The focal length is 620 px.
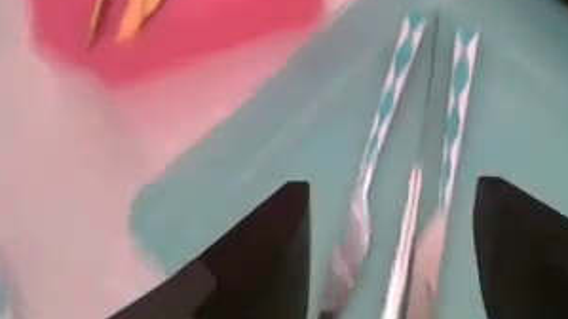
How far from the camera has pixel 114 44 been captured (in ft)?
1.24

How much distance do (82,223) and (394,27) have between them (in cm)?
24.0

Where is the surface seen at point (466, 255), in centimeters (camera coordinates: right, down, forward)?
(10.9, 5.7, 36.6)

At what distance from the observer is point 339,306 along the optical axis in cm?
36.9

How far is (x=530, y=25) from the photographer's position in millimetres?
368

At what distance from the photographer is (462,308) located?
35.9 cm

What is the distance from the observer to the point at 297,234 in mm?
86

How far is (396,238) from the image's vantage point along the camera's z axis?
37.3 centimetres

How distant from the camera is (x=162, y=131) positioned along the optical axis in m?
0.42

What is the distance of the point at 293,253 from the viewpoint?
0.272 feet

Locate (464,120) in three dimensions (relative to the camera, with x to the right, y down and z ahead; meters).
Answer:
(0.115, -0.025, 0.383)

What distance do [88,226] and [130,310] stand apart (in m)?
0.36

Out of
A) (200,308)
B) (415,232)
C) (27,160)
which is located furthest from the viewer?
(27,160)

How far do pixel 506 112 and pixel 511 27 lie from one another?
0.181 feet

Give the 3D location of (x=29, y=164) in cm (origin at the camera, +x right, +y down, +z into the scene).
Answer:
(-17.1, 0.2, 42.9)

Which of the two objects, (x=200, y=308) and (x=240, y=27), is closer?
(x=200, y=308)

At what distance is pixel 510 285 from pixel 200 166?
0.33m

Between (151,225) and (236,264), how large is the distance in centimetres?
34.0

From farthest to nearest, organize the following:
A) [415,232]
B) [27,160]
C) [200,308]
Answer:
[27,160], [415,232], [200,308]

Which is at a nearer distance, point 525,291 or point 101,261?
point 525,291

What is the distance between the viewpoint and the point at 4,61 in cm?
45.4

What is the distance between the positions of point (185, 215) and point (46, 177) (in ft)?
0.33
